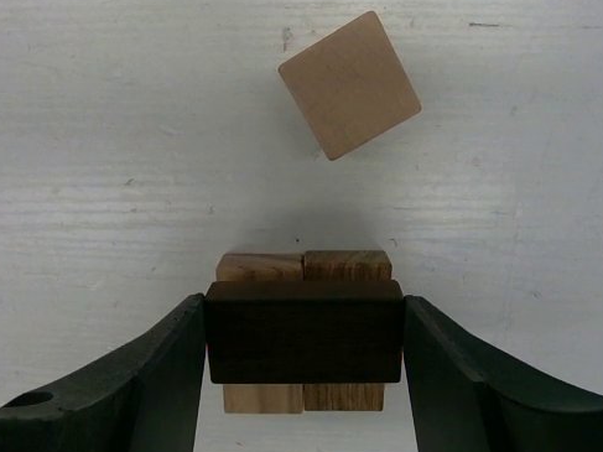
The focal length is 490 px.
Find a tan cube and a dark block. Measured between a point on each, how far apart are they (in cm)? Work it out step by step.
Tan cube: at (349, 86), depth ≈ 13.1 cm
Dark block: at (320, 331), depth ≈ 14.4 cm
Gap across the image ≈ 6.9 cm
Depth gap = 14.4 − 13.1 = 1.3 cm
Straight-line distance = √(gap across the image² + depth gap²) = √(6.9² + 1.3²) = 7.0 cm
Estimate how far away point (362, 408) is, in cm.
17.6
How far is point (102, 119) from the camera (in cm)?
16.0
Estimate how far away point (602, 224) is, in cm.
17.3
